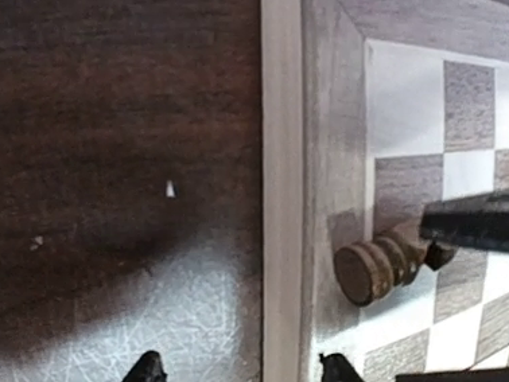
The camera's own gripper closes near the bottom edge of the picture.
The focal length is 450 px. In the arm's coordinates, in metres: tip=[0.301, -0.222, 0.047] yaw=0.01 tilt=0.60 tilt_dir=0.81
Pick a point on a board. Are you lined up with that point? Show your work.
Board: at (414, 92)
Going straight down, the gripper lands at: (188, 317)
Gap right in the image: about 0.061 m
Gap up in the image: about 0.067 m
Image right, in the arm's axes = (cos(yaw), sin(yaw)) = (cos(0.01), sin(0.01)) = (1.000, 0.010)
Image up, in the arm's axes = (-sin(yaw), cos(yaw)) = (-0.010, 1.000)
Move = gap right * image right + gap up * image up = 0.061 * (1.000, 0.010) + 0.067 * (-0.010, 1.000) = (0.060, 0.068) m
Goal = tip + move = (0.301, -0.222) + (0.060, 0.068) = (0.361, -0.154) m
Length of the move = sqrt(0.060^2 + 0.068^2) = 0.091 m
Lined up (within 0.02 m)? 0.091 >= 0.02, so no
